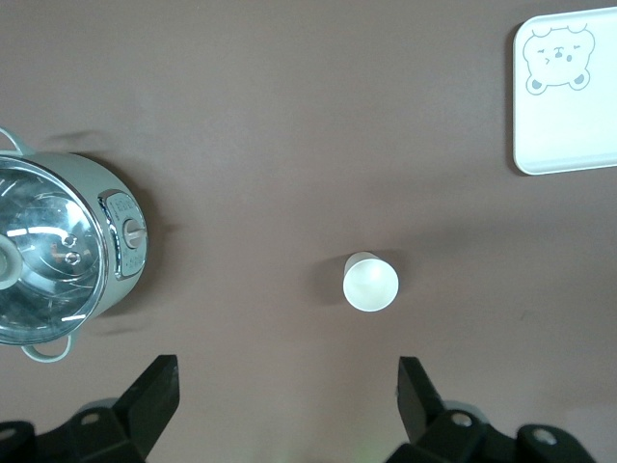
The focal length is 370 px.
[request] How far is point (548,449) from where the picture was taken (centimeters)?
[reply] The camera is 9.2 cm from point (548,449).
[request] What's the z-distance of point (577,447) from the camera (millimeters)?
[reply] Roughly 94 mm.
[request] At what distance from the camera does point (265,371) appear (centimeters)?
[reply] Its depth is about 63.8 cm.
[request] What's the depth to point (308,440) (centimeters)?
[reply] It's 66.5 cm away.
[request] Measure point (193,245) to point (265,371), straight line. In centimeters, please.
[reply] That's roughly 24.7 cm.
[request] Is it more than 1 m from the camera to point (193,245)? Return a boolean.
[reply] false
